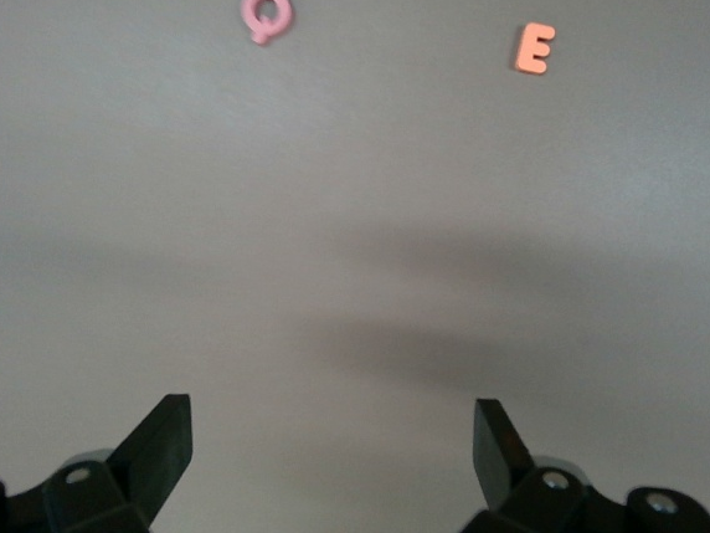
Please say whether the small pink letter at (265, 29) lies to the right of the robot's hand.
No.

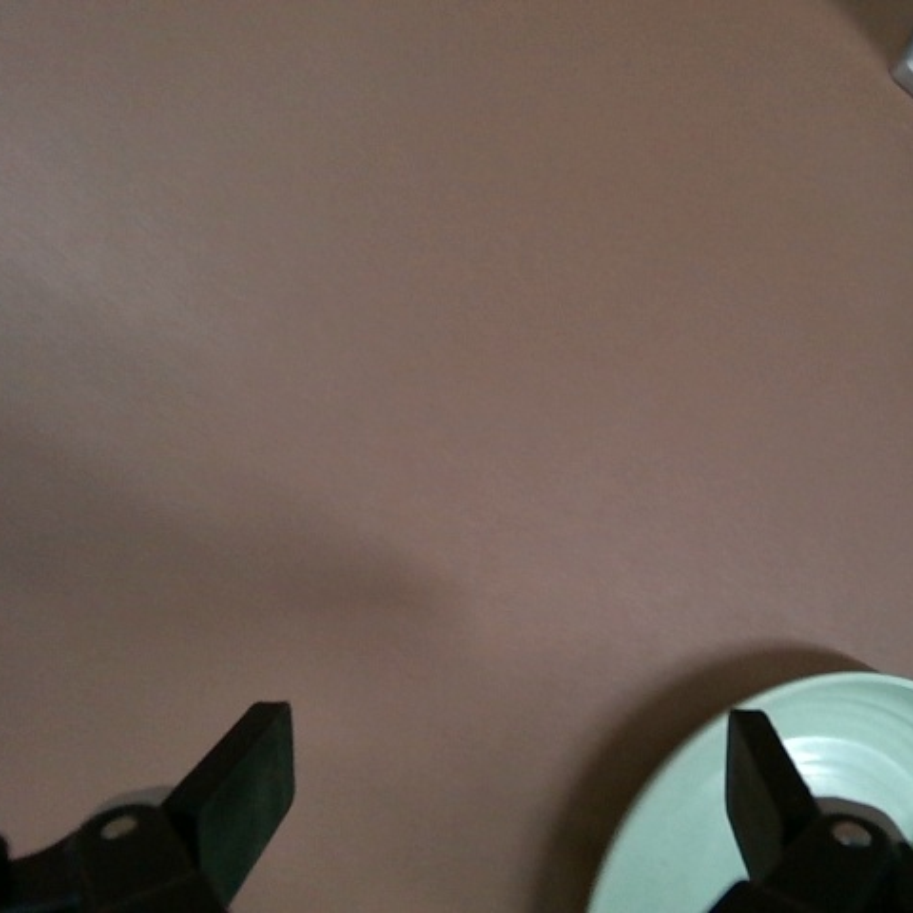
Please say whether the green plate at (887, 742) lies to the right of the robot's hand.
Yes.

